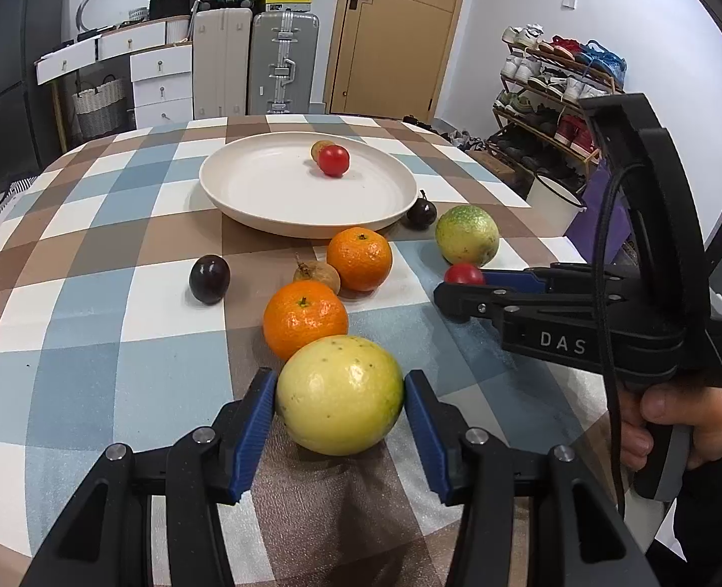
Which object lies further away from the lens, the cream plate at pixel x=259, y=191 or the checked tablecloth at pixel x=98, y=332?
the cream plate
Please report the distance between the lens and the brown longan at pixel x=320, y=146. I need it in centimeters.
34.2 cm
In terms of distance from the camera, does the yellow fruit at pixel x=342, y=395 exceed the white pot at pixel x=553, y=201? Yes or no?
no
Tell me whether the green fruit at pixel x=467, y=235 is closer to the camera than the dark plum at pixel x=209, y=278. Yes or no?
no
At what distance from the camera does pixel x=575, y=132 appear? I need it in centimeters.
117.8 cm
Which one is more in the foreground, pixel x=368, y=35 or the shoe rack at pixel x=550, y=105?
the shoe rack at pixel x=550, y=105
